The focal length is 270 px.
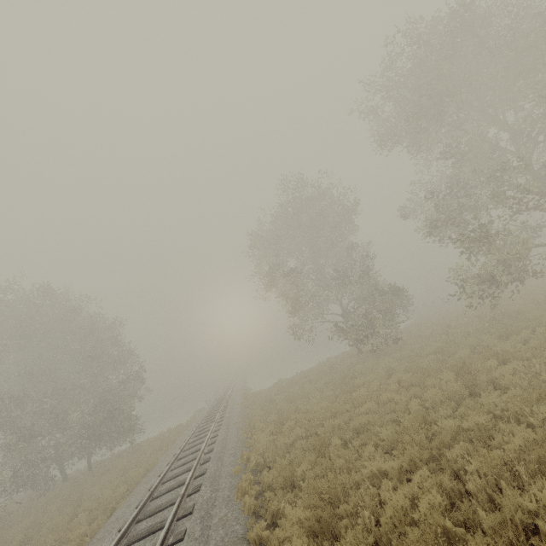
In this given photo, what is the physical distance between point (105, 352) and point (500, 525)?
92.7 ft

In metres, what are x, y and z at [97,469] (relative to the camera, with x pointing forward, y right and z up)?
(21.36, -13.72, -15.39)

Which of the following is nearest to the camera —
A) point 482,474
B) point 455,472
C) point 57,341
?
point 482,474

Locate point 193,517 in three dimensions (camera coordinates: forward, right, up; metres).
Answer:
(7.21, -2.11, -6.45)

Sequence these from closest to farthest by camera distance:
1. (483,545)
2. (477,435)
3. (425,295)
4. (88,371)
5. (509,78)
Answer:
(483,545)
(477,435)
(509,78)
(88,371)
(425,295)

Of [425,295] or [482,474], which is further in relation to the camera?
[425,295]

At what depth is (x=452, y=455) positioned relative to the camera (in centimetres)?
591

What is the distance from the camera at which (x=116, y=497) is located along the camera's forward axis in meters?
12.3

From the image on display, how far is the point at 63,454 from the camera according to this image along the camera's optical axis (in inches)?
875

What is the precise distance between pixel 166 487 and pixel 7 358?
20207mm

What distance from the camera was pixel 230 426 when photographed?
56.4 feet

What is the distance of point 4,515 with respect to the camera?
18.6 meters

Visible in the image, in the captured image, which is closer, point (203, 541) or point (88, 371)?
point (203, 541)

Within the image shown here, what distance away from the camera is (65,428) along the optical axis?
2105 cm

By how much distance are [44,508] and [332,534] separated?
21453 millimetres

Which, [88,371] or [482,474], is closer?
[482,474]

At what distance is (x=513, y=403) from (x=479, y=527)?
4070 mm

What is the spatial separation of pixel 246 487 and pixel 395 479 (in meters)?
4.05

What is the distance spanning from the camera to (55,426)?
20.5 meters

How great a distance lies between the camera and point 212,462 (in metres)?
11.0

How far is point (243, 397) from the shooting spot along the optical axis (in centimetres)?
2553
